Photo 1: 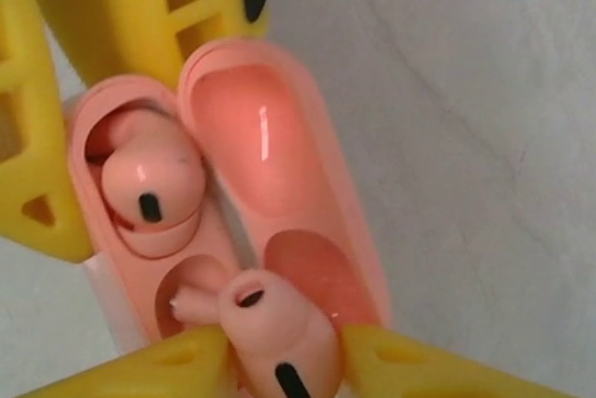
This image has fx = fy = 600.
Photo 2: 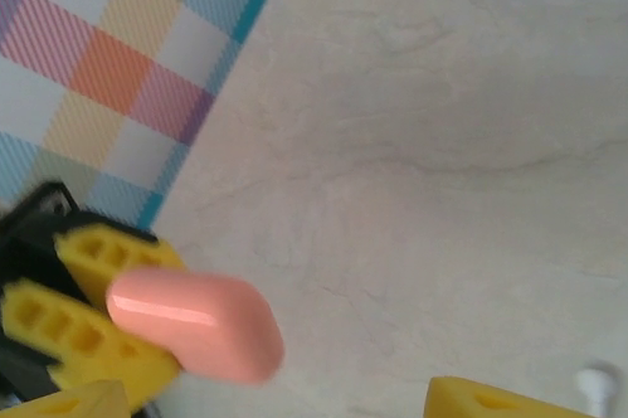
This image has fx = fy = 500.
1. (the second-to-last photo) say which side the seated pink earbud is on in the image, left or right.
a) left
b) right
a)
